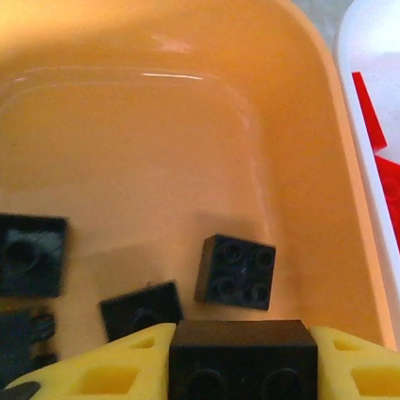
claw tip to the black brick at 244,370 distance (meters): 0.018
